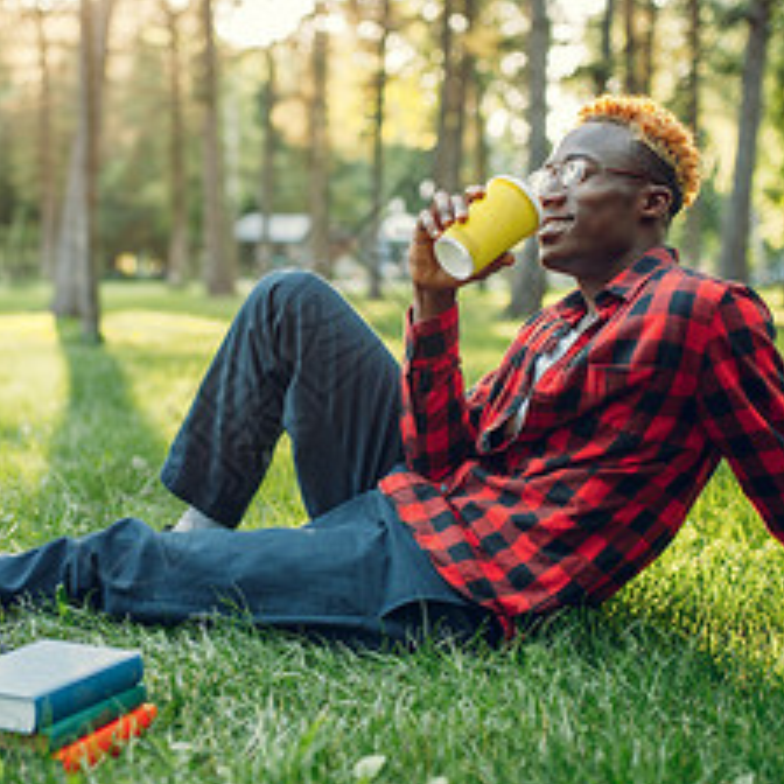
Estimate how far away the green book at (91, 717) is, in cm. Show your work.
Edges: (38, 744), (146, 691)
True size ≈ 23.1 cm
Size in the image = √((146 − 38)² + (744 − 691)²) = 120 px
Focal length ≈ 1110 px
Depth = focal length × true size ÷ size in the image = 1110 × 23.1 ÷ 120 = 213.7 cm
